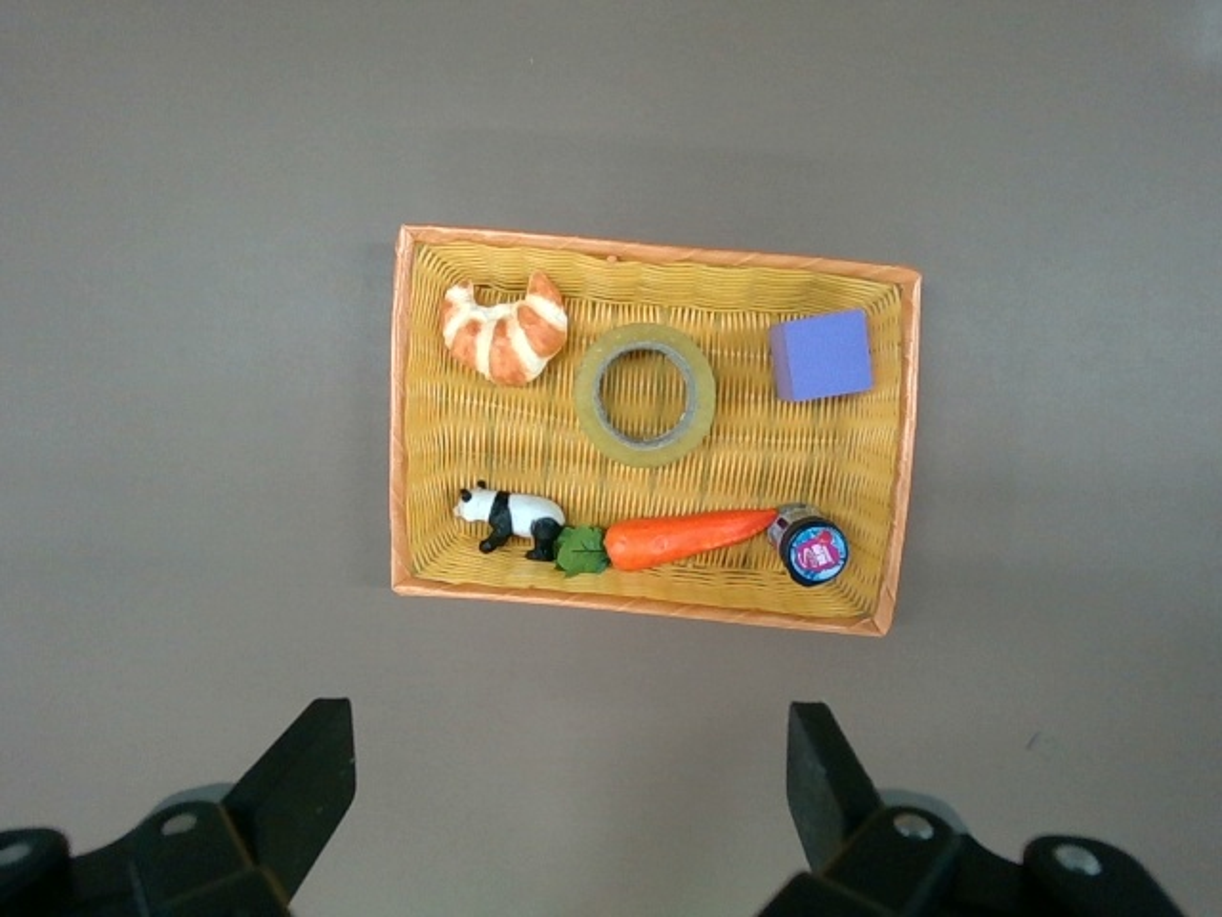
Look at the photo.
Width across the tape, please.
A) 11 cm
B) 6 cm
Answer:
A
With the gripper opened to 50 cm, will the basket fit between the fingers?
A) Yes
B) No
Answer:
A
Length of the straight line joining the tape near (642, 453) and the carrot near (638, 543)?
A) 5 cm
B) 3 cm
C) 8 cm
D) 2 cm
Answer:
C
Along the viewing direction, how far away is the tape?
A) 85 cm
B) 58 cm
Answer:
B
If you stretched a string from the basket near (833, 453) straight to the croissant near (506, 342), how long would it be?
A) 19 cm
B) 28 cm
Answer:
B
